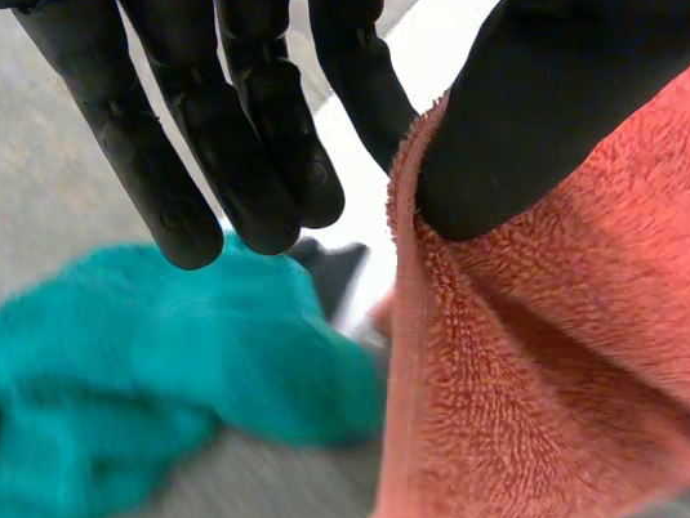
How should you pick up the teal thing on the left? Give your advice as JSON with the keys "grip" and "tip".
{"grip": "pinch a fold or an edge between thumb and finger", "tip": "it looks soft and crumpled, so lift it slowly and let it hang freely"}
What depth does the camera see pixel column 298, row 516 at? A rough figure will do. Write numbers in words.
twenty-one centimetres
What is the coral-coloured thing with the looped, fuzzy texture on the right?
It looks like a terry cloth towel.
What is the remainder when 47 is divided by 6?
The remainder is 5.
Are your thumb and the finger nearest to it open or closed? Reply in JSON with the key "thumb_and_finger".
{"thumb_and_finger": "closed"}
